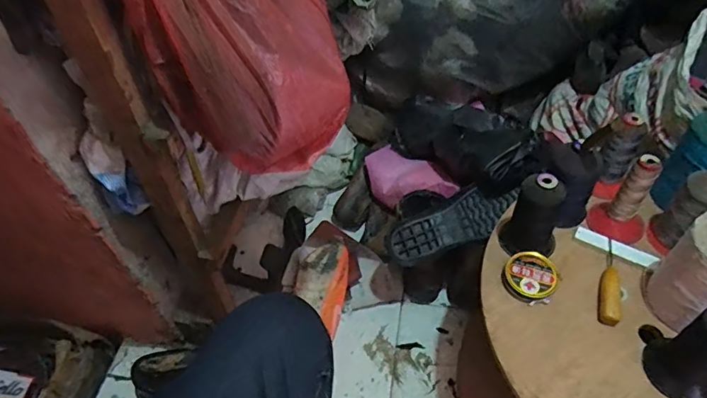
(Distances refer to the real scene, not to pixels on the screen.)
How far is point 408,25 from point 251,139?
2.141 feet

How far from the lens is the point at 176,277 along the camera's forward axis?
3.020 ft

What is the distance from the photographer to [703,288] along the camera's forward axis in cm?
55.0

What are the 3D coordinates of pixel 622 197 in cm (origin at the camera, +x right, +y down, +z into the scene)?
(38.1, -0.3, 67.1)

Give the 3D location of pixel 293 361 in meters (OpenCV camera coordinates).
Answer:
(-0.062, 0.167, 0.487)

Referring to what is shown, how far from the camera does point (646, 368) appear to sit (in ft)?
1.888

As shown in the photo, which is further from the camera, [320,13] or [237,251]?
[237,251]

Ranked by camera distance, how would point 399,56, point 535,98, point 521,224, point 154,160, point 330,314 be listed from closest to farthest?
1. point 154,160
2. point 521,224
3. point 330,314
4. point 399,56
5. point 535,98

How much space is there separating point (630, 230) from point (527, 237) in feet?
0.596

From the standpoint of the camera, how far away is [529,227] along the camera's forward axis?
662mm

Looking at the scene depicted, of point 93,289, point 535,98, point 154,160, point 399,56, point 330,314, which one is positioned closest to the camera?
point 154,160

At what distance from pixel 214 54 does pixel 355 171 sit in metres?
0.768

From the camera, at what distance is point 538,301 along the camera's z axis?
25.14 inches

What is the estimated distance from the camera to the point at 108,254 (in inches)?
28.88

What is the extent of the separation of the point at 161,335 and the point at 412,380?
1.634 feet

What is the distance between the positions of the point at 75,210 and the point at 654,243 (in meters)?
0.821

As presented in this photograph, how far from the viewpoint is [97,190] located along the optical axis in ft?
2.216

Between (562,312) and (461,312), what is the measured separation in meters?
0.364

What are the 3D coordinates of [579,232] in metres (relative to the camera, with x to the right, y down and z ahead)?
(0.334, 0.050, 0.701)

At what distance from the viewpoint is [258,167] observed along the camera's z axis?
528 millimetres

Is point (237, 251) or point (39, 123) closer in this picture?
point (39, 123)

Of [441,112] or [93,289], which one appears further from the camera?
[441,112]

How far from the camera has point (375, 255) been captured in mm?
1067
